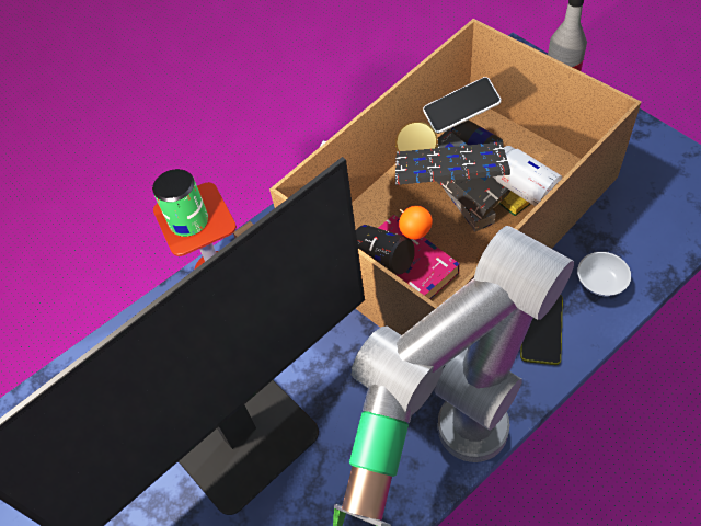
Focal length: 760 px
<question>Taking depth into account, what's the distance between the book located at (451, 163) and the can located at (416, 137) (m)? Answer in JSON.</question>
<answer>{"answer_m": 0.13}</answer>
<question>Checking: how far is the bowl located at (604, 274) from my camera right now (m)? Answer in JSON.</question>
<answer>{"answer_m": 1.48}</answer>
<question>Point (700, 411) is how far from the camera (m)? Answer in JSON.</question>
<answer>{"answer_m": 2.04}</answer>
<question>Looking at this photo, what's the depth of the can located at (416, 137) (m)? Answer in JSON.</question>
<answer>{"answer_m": 1.51}</answer>
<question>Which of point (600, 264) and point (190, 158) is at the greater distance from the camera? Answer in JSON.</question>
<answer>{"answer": "point (190, 158)"}</answer>
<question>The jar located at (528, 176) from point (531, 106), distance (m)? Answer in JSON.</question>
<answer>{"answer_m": 0.27}</answer>
